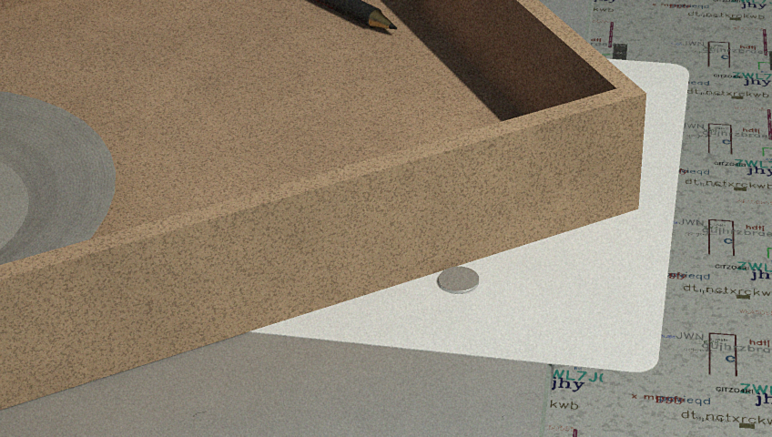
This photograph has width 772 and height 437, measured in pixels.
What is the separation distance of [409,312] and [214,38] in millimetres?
308

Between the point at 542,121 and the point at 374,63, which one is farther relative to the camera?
the point at 374,63

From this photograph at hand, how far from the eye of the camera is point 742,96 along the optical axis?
2.426 meters

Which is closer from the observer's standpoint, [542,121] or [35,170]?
[542,121]

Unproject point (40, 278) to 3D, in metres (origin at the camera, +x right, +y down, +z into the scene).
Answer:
(-0.161, 0.028, 0.789)

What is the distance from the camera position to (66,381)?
0.829m

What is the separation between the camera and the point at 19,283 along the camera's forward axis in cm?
78.6

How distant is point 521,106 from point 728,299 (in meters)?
1.102

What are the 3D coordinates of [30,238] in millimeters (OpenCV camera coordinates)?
(-191, 11, 914)

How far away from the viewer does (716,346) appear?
1983 mm

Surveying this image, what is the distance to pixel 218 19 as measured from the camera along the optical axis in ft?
3.678

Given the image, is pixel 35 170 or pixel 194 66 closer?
pixel 35 170

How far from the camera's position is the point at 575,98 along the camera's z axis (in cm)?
94.6

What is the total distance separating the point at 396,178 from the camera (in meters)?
0.851

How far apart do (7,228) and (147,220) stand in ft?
0.248

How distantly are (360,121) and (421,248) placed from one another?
0.504 ft

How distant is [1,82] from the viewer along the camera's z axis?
41.89 inches
